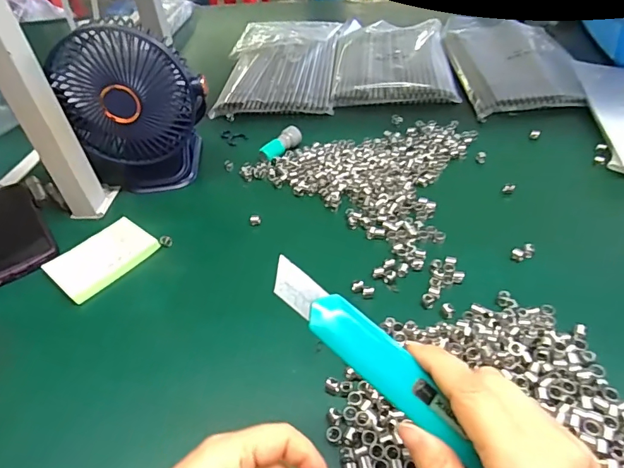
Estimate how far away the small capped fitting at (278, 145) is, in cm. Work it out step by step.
Opposite edges: (265, 157), (299, 129)
True size: about 5.7 cm
Apparent size = sqrt((299 - 265)^2 + (157 - 129)^2) = 44 px
Focal length: about 450 px
Depth = focal length * true size / apparent size = 450 * 5.7 / 44 = 58.3 cm
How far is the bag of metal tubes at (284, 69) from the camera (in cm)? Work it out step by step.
Opposite edges: (208, 117), (359, 24)
True size: about 30.8 cm
Apparent size = sqrt((359 - 208)^2 + (117 - 24)^2) = 177 px
Depth = focal length * true size / apparent size = 450 * 30.8 / 177 = 78.3 cm
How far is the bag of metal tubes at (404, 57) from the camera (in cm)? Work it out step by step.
Opposite edges: (332, 96), (459, 92)
True size: about 21.5 cm
Apparent size = sqrt((459 - 332)^2 + (96 - 92)^2) = 127 px
Depth = focal length * true size / apparent size = 450 * 21.5 / 127 = 76.2 cm
